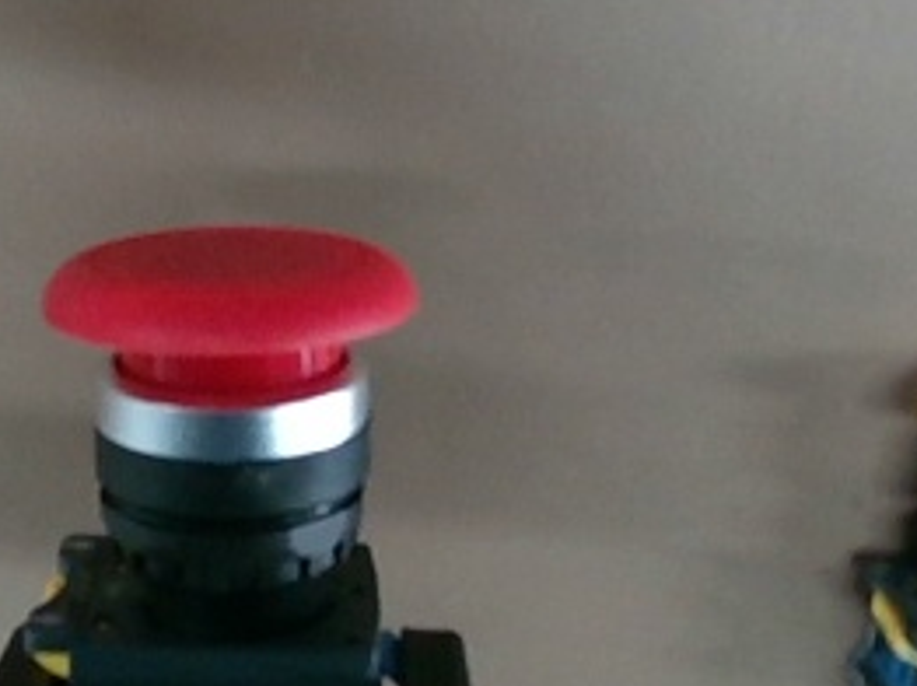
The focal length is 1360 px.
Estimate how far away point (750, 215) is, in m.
0.224
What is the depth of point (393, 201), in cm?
22.2
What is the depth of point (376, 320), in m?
0.139
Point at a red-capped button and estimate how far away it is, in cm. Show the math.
Location: (222, 316)
Endpoints: (47, 316), (407, 316)
Size in pixels = 407 - 47 = 360 px
Actual size ~ 3.7 cm
Depth = focal length * actual size / size in pixels = 1360 * 3.7 / 360 = 14.0 cm
